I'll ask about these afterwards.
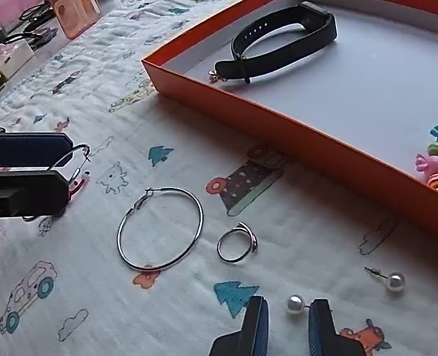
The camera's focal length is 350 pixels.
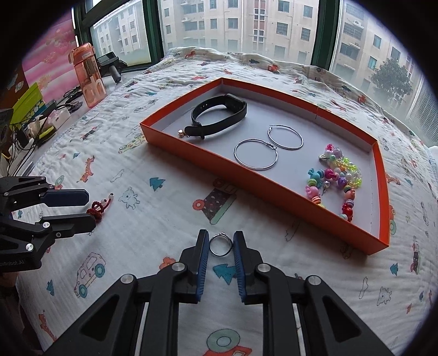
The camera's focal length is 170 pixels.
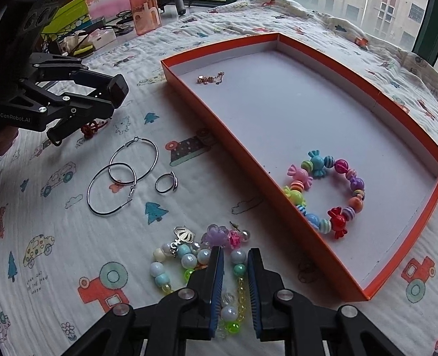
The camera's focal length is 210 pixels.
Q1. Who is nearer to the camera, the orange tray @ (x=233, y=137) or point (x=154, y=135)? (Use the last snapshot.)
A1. The orange tray @ (x=233, y=137).

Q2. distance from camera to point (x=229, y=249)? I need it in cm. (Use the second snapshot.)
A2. 12.6 cm.

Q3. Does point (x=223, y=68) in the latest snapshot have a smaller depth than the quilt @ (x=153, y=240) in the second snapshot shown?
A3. No.

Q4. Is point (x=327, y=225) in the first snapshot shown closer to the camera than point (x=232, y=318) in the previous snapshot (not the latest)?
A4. No.

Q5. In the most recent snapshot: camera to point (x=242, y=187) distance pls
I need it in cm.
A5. 15.3 cm.

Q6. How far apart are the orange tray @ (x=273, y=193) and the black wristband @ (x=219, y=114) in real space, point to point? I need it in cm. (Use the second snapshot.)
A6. 15.9 cm.

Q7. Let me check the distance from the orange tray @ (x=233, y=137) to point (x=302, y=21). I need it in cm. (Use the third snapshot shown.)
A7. 45.2 cm.

